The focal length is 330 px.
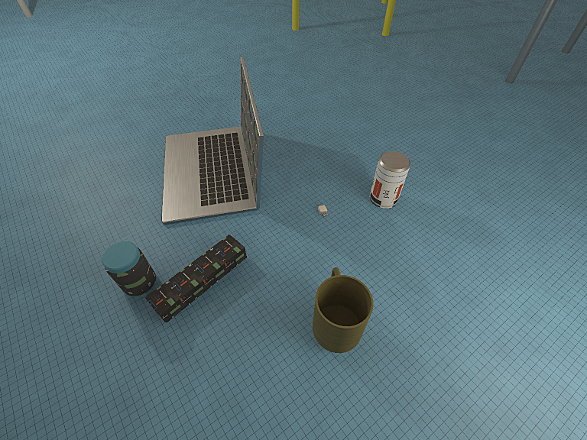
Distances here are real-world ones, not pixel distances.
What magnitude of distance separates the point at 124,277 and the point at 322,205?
432 mm

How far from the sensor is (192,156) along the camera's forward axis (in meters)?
0.88

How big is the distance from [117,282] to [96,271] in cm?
11.5

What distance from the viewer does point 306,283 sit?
65.7cm

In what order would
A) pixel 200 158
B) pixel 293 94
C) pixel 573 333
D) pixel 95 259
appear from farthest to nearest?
pixel 293 94, pixel 200 158, pixel 95 259, pixel 573 333

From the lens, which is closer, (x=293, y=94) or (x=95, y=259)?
(x=95, y=259)

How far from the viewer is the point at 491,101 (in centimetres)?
106.7

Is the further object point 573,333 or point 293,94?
point 293,94

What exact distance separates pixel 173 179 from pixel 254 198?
0.22 meters

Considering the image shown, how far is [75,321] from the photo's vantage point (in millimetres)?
608

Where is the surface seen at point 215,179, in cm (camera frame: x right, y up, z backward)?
(-19.6, 10.2, -82.7)

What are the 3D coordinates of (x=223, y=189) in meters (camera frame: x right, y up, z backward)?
(-0.170, 0.073, -0.804)

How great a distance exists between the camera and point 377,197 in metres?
0.76

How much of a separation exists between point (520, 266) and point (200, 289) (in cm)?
64.2

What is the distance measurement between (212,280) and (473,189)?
2.144 ft

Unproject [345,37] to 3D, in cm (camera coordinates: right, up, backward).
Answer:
(21.5, 75.9, -138.1)

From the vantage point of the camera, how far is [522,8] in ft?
5.16

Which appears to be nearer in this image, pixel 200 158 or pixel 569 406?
pixel 569 406

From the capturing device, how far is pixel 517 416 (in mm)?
511

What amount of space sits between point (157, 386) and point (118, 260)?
219 mm

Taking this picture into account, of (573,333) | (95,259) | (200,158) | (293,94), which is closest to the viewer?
(573,333)

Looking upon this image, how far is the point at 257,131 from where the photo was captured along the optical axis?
635mm

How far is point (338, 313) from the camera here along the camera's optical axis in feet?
2.01
